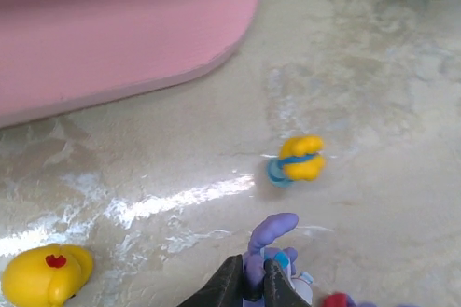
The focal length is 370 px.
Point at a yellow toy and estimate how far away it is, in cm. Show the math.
Position in the image: (42, 277)
Opposite edges: (22, 253), (71, 296)
Apparent span = sqrt((71 - 22)**2 + (296 - 253)**2) = 65 px
Actual span ~ 3.3 cm
Distance = focal length * actual span / apparent span = 370 * 3.3 / 65 = 18.8 cm
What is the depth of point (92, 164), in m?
0.24
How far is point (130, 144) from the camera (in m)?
0.25
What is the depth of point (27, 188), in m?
0.23
